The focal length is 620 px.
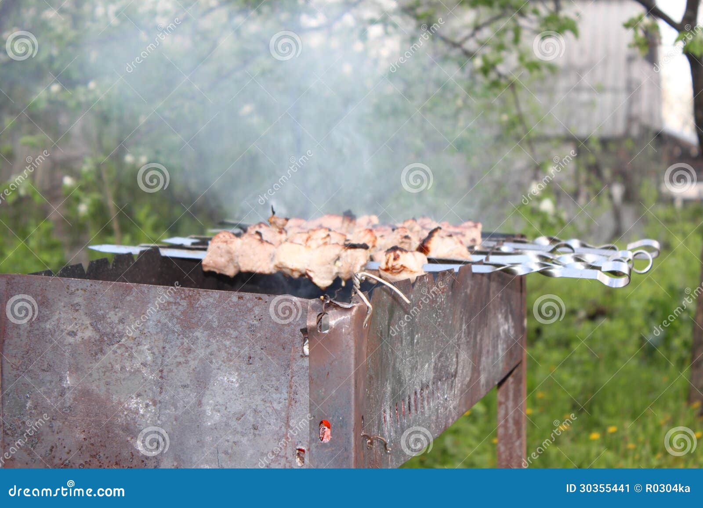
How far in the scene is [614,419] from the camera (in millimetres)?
4168

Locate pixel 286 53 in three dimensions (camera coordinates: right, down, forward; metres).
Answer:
(-0.52, -1.62, 5.00)

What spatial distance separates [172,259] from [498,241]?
1.46 metres

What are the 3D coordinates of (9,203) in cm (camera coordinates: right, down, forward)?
(-373, -56, 676)

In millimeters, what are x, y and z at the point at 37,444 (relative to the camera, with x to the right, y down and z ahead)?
(-928, 564, 1829)

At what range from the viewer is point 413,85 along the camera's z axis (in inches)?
213

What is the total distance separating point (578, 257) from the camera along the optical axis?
7.57ft

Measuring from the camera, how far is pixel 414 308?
5.88 feet

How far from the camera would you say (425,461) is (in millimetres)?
3959

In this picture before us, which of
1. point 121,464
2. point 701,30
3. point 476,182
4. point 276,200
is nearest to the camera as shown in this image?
point 121,464

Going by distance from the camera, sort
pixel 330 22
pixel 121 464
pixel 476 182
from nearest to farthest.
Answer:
1. pixel 121 464
2. pixel 330 22
3. pixel 476 182

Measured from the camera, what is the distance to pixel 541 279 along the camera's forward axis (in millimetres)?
6266

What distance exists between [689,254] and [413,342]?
239 inches

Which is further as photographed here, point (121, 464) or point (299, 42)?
point (299, 42)

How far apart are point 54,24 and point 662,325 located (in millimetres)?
5620

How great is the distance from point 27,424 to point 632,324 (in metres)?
5.20

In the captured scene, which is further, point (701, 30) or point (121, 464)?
point (701, 30)

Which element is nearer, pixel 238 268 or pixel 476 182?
pixel 238 268

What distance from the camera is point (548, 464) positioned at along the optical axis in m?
3.73

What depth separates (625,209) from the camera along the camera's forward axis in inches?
323

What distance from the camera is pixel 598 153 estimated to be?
309 inches

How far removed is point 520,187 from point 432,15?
9.90 ft

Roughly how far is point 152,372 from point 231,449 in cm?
30
